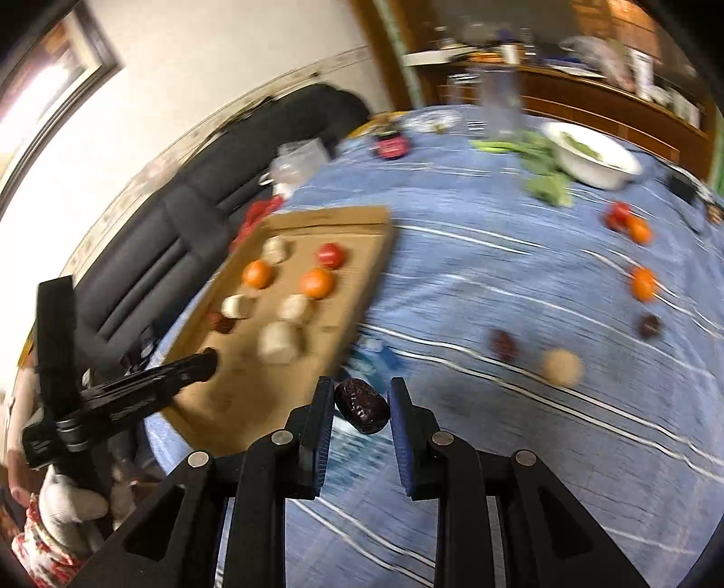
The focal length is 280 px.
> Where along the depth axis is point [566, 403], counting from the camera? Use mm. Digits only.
155
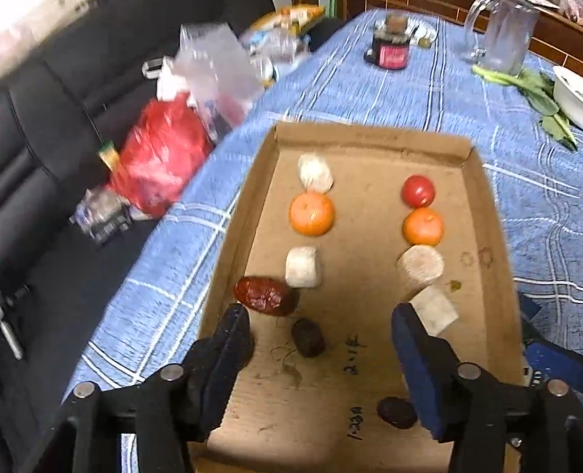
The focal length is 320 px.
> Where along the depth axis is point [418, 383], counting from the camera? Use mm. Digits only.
77
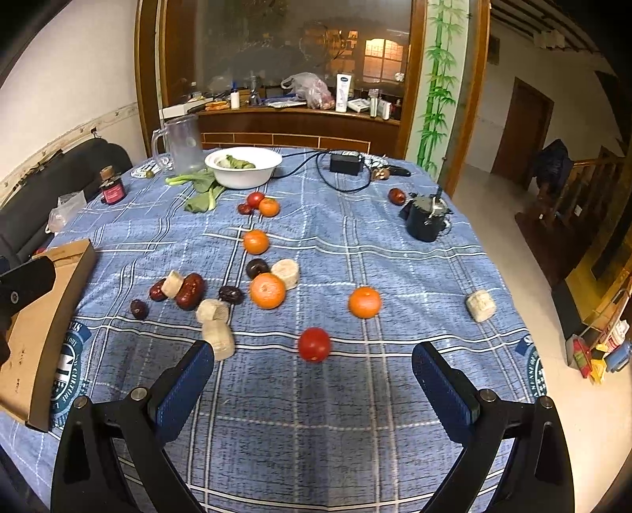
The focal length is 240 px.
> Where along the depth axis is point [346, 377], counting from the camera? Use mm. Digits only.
203
